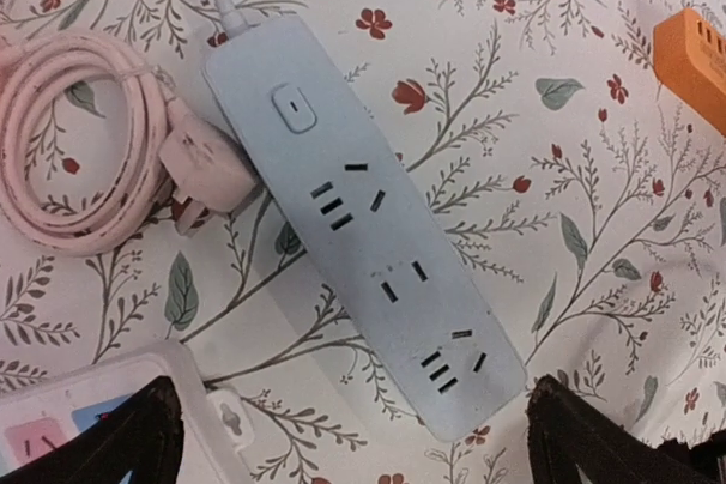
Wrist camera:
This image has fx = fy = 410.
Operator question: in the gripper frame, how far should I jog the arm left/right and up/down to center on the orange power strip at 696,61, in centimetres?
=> 19.9 centimetres right, then 8.6 centimetres up
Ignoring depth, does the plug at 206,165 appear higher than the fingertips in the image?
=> yep
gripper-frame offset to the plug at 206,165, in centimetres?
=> 4.8 centimetres left, then 4.3 centimetres up, then 5.6 centimetres forward
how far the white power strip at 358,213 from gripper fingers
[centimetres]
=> 6.6 centimetres
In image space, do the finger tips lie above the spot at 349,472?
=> yep
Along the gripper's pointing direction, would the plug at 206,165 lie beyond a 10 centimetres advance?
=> nope
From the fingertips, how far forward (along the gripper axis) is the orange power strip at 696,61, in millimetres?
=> 127 millimetres
